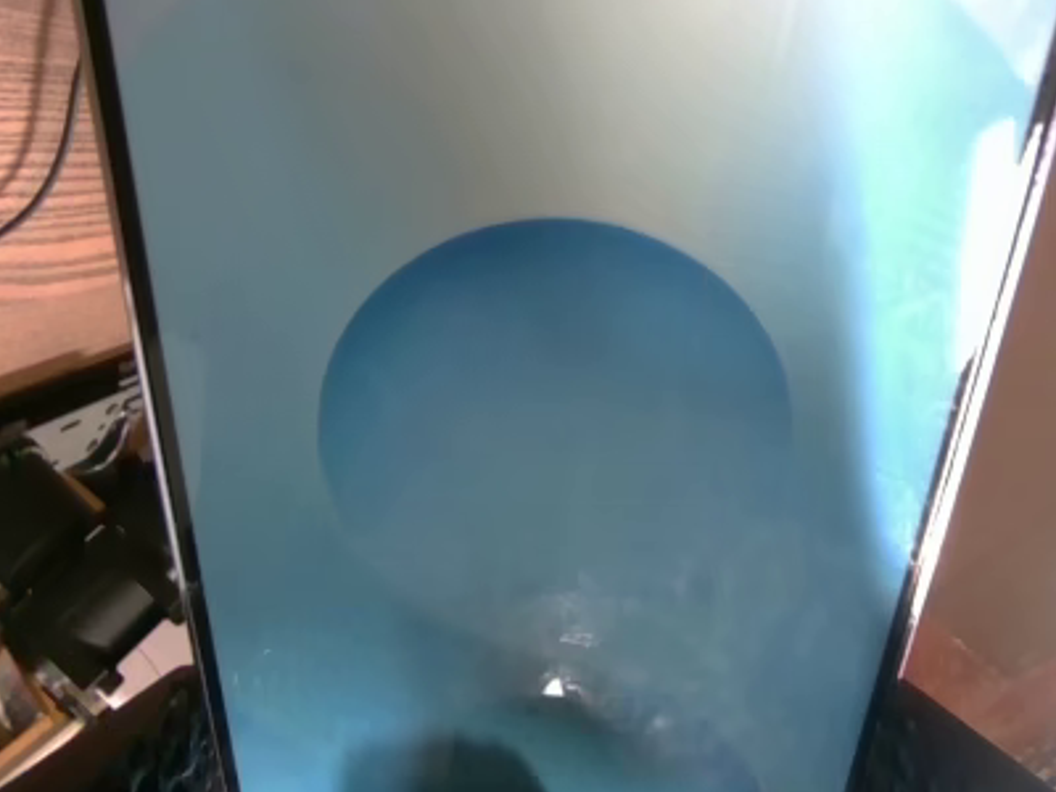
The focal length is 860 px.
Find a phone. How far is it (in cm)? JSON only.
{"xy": [576, 191], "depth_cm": 6.6}
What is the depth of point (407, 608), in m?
0.084
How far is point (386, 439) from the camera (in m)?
0.075
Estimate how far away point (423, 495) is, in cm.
7.8
